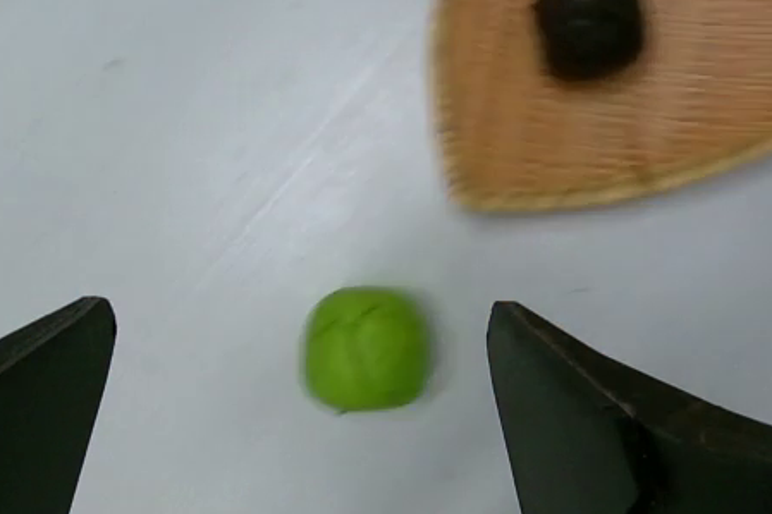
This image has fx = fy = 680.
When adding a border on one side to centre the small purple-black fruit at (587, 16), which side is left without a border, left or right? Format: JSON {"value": "left"}
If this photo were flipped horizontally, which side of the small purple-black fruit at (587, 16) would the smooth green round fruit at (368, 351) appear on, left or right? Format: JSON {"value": "right"}
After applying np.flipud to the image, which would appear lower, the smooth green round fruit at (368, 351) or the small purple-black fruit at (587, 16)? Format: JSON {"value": "the small purple-black fruit"}
